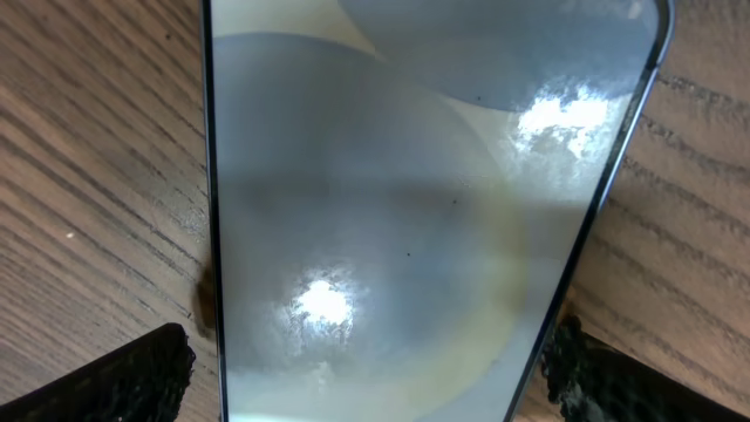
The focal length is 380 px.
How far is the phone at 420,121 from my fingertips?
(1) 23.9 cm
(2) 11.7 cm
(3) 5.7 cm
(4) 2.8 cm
(3)
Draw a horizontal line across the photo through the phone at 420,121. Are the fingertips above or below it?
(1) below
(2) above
(1)
